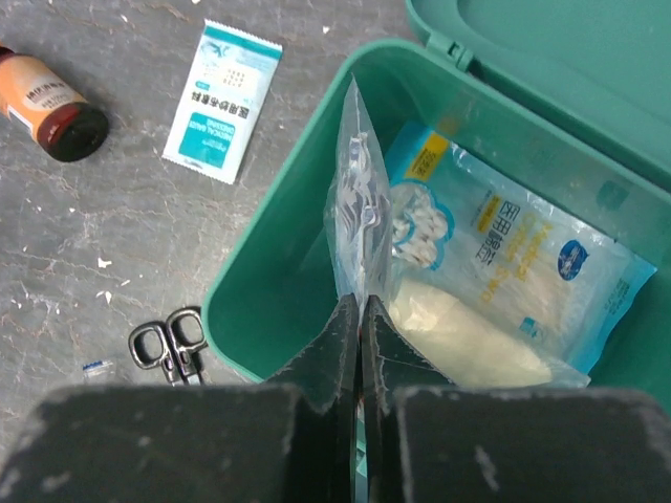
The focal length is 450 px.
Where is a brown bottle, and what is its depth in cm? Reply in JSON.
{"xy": [23, 89], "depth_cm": 28.9}
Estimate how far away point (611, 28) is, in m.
0.22
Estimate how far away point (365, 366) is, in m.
0.09
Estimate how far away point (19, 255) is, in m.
0.34
